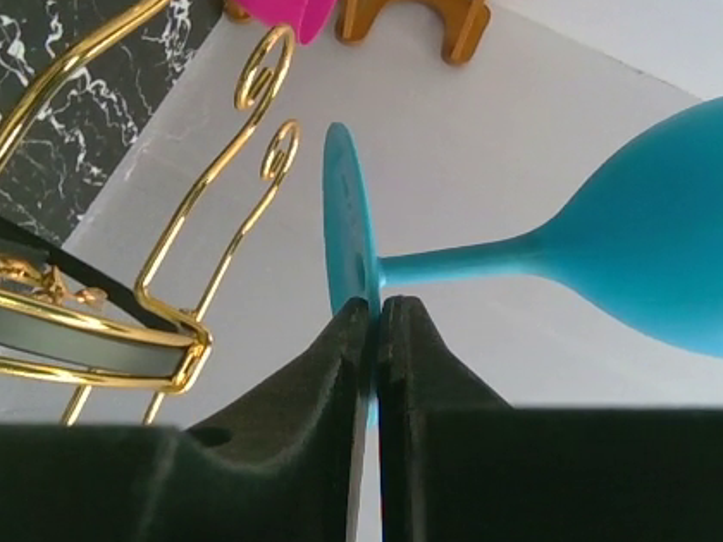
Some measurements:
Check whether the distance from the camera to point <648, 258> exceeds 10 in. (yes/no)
no
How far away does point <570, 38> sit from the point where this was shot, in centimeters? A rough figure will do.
88 cm
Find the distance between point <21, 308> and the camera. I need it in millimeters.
168 mm
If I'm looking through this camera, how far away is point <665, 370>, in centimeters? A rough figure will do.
78 cm
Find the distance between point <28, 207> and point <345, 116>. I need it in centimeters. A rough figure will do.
37 cm
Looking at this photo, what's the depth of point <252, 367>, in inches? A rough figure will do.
30 in
